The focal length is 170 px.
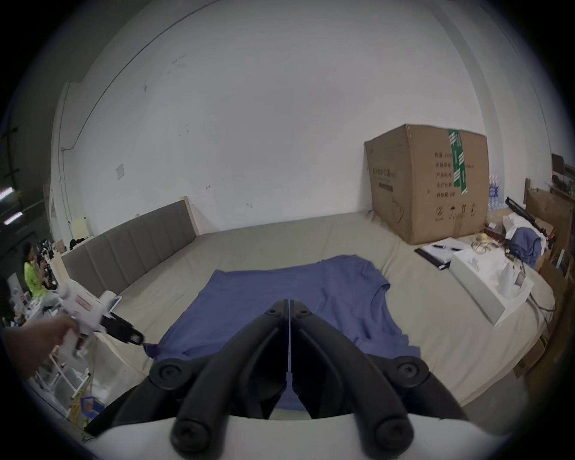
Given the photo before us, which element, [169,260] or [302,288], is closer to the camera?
[302,288]

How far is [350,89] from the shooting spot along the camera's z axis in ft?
2.855

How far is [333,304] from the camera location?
412 mm

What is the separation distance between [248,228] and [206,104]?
1105mm

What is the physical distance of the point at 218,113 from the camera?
106.3cm

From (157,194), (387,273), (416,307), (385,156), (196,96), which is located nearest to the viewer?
(416,307)

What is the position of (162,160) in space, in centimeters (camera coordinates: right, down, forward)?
(-120.8, -67.3, 126.7)

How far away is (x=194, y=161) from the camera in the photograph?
4.042ft

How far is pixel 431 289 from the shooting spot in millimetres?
355

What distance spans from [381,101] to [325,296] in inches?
51.35

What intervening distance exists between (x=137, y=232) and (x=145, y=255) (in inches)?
6.12

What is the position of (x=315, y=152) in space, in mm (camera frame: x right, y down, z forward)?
(197, -538, 1090)

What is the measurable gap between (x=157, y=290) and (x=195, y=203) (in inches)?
37.03

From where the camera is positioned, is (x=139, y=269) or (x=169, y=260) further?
(x=169, y=260)

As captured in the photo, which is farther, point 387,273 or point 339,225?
point 339,225

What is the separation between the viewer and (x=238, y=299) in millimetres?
507

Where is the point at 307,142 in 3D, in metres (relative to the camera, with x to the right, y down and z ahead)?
(0.139, -0.609, 1.071)

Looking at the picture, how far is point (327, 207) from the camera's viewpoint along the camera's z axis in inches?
47.92

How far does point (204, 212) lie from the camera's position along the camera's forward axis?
1387mm

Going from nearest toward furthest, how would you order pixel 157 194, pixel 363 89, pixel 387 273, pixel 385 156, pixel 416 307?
pixel 416 307
pixel 387 273
pixel 385 156
pixel 363 89
pixel 157 194

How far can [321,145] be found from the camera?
3.496 feet

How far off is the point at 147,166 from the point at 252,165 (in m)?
1.228

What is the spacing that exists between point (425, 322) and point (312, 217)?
1.010m
